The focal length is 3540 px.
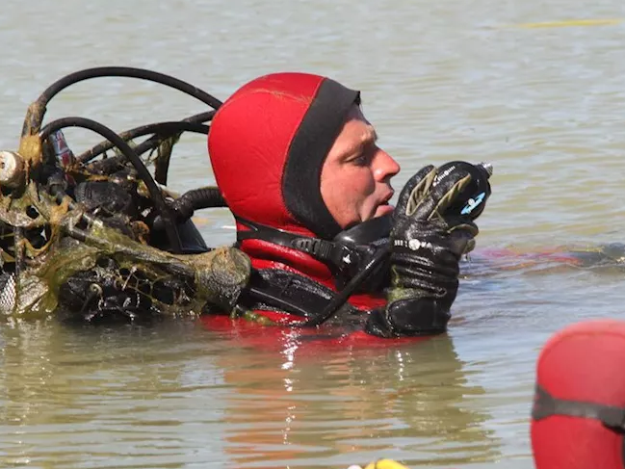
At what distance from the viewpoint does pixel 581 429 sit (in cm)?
699

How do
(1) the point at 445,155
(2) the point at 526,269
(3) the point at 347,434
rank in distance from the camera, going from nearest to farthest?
(3) the point at 347,434 < (2) the point at 526,269 < (1) the point at 445,155

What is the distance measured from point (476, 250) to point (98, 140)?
22.5ft

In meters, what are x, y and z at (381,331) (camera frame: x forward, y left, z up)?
(13.19, -0.26, -0.36)

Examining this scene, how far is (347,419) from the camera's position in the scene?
37.5ft

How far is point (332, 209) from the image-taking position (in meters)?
13.3

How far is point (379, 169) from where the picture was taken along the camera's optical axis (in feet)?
44.3

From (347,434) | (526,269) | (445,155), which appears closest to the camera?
(347,434)

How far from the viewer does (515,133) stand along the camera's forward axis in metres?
23.0

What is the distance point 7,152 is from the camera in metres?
14.0

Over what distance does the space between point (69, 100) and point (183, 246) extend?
11.3 metres

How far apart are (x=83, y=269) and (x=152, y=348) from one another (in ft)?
1.54

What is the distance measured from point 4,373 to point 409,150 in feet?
29.7

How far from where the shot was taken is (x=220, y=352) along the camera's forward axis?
534 inches

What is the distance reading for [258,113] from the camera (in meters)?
13.3

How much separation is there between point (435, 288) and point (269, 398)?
38.0 inches

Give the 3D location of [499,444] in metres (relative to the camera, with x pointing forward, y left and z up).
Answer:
(10.52, -0.56, -0.62)

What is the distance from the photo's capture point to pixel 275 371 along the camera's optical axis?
42.3 ft

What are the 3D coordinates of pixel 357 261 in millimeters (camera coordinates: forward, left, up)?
(13147, -168, -100)

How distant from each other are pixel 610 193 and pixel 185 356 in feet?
21.6

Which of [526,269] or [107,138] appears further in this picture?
[526,269]

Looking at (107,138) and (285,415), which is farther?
(107,138)

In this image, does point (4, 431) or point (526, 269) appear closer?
point (4, 431)
